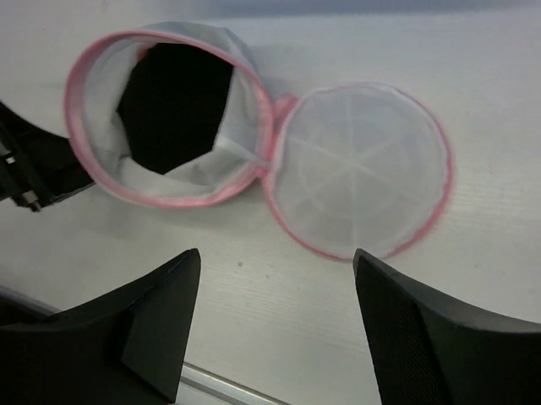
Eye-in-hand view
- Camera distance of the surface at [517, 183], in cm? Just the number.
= 25.6
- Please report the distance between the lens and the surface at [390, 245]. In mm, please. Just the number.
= 286
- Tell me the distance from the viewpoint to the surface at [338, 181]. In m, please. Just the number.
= 0.309
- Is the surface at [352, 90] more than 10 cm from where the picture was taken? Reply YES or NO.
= YES.
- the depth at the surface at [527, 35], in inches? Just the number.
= 10.4
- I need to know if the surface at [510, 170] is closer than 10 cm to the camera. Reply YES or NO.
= NO.
